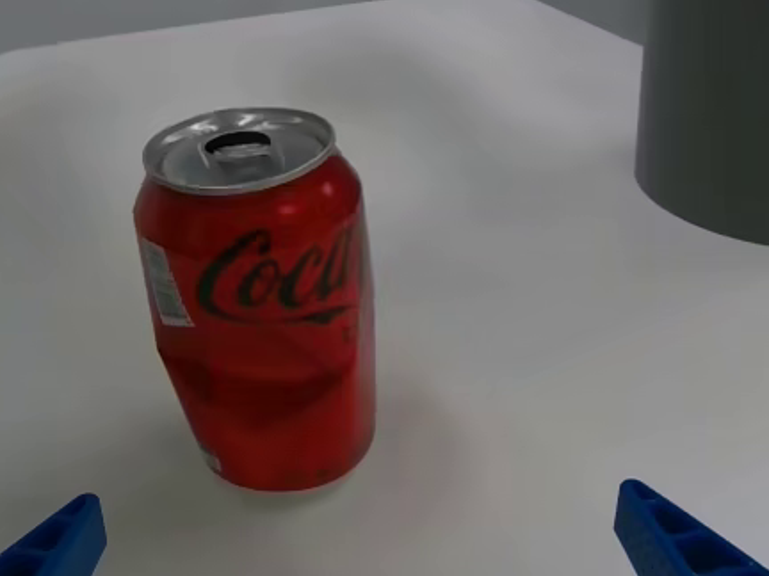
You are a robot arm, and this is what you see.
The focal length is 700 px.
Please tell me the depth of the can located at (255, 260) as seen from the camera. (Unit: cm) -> 18.3 centimetres
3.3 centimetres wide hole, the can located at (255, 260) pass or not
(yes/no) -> No
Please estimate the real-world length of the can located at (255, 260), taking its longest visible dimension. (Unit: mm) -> 126 millimetres
